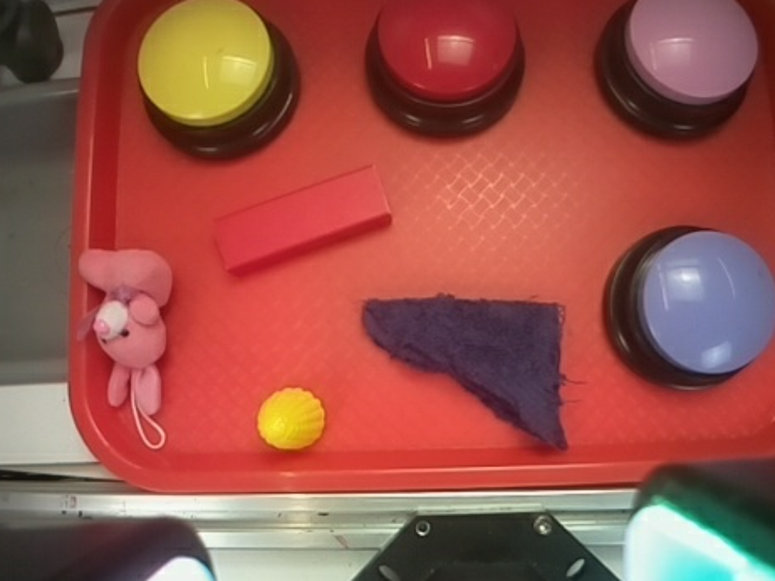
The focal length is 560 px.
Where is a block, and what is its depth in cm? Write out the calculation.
Position in the image: (301, 219)
Edges: (218, 251), (385, 193)
Size in pixels = √((385 - 218)² + (251 - 193)²) = 177 px
Physical size ≈ 9.1 cm
Distance from the camera = focal length · physical size / size in pixels = 560 · 9.1 / 177 = 28.8 cm
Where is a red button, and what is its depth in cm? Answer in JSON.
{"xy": [445, 46], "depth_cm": 28.2}
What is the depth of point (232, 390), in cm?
28.9
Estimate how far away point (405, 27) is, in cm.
28.1
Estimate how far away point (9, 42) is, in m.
0.283
